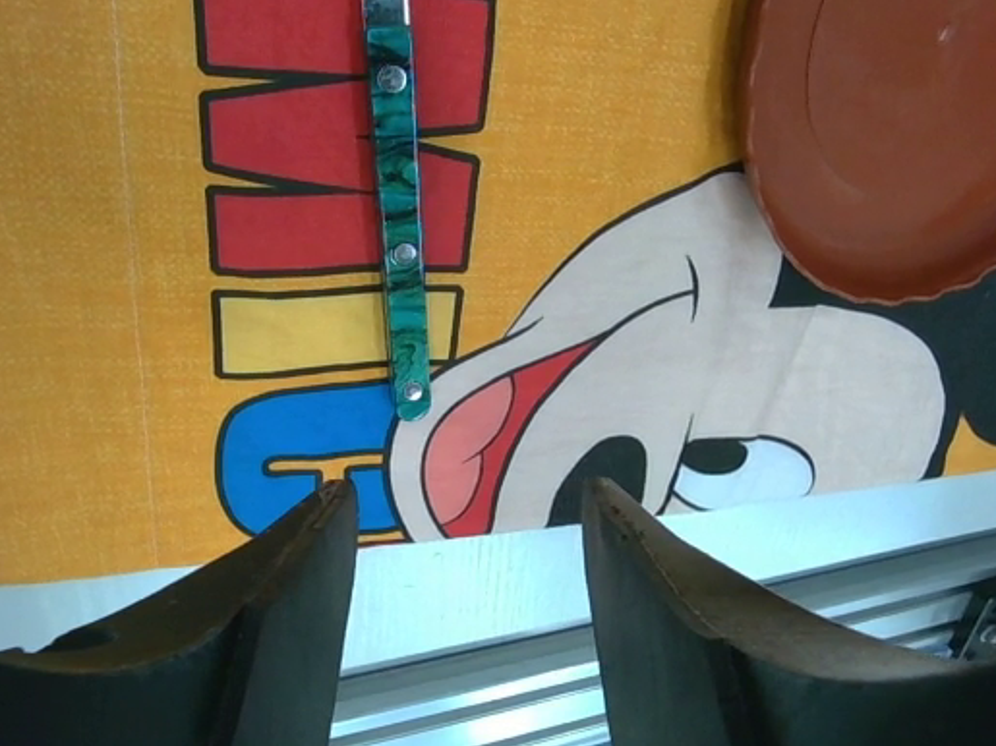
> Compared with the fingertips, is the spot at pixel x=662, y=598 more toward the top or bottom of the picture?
bottom
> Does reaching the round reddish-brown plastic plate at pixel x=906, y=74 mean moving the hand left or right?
right
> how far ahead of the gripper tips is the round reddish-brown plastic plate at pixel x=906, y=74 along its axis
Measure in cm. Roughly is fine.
15 cm
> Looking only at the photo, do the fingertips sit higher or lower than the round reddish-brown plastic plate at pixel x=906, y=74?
lower
